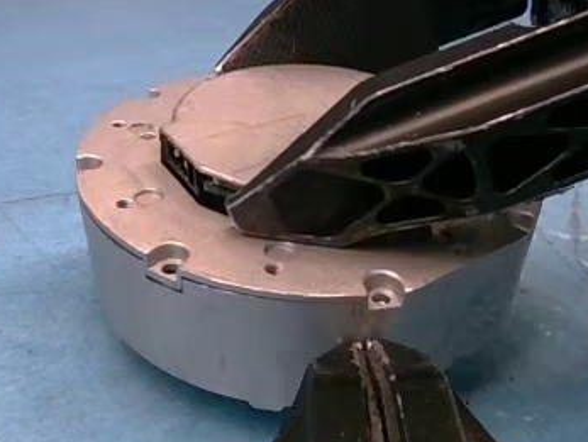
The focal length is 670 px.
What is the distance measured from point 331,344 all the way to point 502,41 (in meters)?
0.052

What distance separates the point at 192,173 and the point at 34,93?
168mm

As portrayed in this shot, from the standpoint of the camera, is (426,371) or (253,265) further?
(253,265)

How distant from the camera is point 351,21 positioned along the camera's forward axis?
5.81 inches

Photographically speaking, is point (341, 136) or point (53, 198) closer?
point (341, 136)

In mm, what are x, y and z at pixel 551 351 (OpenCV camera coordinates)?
(60, 31, 151)

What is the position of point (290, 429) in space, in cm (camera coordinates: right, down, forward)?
(0.0, 2.5, 7.7)

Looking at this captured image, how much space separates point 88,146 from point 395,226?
0.225 feet

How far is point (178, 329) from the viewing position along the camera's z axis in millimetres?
113

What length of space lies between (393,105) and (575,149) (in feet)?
0.090

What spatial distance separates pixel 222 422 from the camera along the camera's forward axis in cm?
12.3

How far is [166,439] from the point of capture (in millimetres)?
119

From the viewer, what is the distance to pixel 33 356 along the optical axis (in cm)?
13.6

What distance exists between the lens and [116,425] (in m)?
0.121

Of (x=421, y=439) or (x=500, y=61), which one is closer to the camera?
(x=421, y=439)

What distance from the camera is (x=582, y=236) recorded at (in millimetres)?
198

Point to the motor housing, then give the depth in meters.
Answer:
[271, 329], 0.106 meters

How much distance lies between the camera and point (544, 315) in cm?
16.3
